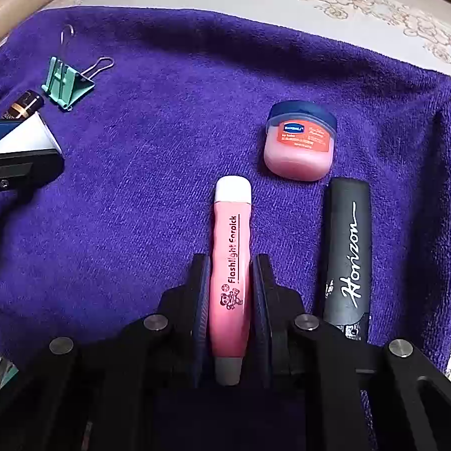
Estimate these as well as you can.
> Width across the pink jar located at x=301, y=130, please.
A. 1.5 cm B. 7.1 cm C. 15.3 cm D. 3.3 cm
D.
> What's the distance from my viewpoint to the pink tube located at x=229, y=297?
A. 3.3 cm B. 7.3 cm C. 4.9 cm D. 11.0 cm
D.
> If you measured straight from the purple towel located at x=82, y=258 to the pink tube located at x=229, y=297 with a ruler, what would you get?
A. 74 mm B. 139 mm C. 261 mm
A.
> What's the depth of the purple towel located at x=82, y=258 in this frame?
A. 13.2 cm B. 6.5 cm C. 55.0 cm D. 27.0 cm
A.
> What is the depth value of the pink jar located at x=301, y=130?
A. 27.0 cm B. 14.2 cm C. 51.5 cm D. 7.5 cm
B.
